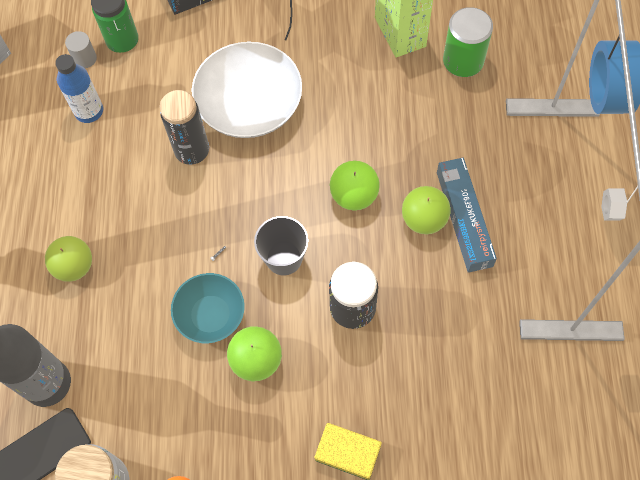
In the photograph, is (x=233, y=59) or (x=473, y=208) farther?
(x=233, y=59)

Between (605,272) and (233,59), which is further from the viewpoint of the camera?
(233,59)

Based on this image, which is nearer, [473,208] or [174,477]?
[174,477]

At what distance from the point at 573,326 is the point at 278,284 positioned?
0.469 metres

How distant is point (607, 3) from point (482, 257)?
0.585m

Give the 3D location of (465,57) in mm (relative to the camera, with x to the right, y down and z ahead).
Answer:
(250, -313, 1549)

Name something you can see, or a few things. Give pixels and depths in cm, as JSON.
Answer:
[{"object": "can", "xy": [467, 41], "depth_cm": 151.0}]

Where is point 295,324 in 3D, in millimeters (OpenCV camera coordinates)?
(-39, 135, 1439)

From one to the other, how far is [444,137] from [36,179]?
707 millimetres

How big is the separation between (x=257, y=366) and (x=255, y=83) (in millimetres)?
538

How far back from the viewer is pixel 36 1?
169.5cm

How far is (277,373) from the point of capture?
1.409m

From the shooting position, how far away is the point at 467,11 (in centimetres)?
153.1

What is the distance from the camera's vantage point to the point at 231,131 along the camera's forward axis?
5.109 feet

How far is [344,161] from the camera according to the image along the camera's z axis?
5.085 ft

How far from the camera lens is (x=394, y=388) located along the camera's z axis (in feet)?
4.580

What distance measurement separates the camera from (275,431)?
4.510 feet

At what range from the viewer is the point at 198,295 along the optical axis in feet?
4.769
